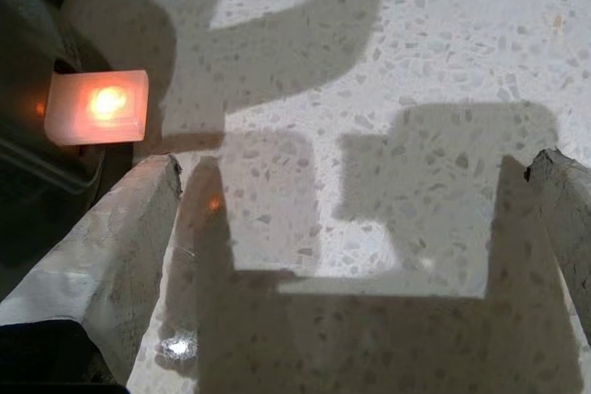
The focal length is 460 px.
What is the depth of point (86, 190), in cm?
12.7
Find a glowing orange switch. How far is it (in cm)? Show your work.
Location: (97, 100)
Edges: (45, 110), (146, 105)
Size in pixels = sqrt((146 - 45)^2 + (110 - 105)^2) = 101 px
Physical size ≈ 2.3 cm
Distance from the camera = focal length * physical size / size in pixels = 460 * 2.3 / 101 = 10.5 cm
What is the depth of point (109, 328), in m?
0.084
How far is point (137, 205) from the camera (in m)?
0.103
